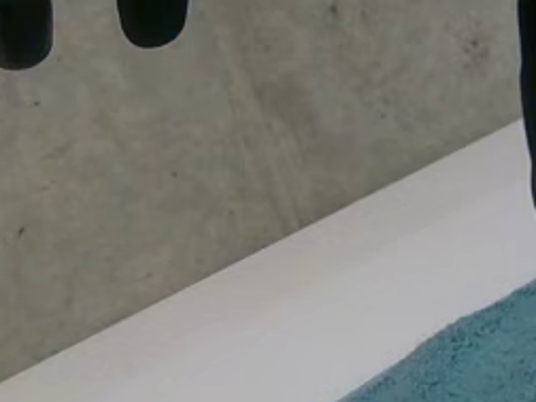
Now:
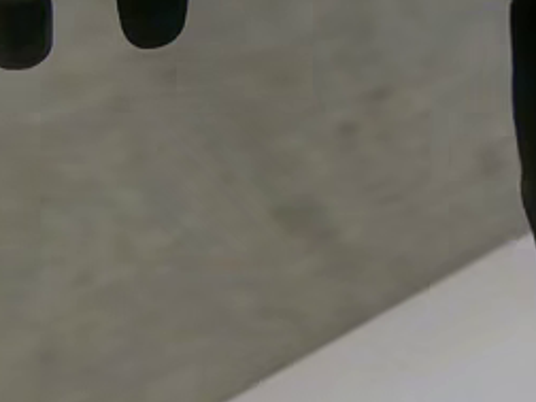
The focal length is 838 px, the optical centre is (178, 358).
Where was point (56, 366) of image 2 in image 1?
[32, 238]
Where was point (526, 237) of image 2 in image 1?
[509, 129]
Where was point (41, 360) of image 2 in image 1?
[17, 231]
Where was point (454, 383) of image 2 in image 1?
[417, 257]
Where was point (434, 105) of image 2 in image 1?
out of view
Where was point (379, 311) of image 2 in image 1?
[357, 198]
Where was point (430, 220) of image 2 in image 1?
[413, 107]
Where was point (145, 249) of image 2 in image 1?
[124, 124]
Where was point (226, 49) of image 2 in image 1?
out of view
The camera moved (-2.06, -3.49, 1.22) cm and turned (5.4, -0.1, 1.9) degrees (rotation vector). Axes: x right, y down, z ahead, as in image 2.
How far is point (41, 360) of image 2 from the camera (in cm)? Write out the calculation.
In image 1: (17, 231)
Lens distortion: small
Without the rotation = (17, 231) rotated by (-5.4, 0.1, -1.9) degrees = (17, 316)
Parallax in y = 316 − 360 = -44 px
Pixels from centre = 316 − 358 = -42 px
Depth = (focal length × move down − pixels from centre × move ahead) ÷ parallax = (838 × (-3.49) − (-42) × 1.22) ÷ (-44) = (-2924.62 − (-51.24)) ÷ (-44) = -2873.38 ÷ (-44) = 65.3 cm
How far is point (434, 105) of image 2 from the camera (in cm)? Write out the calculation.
In image 1: out of view, so can't triangulate
Depth by eye ≈ 71.0 cm
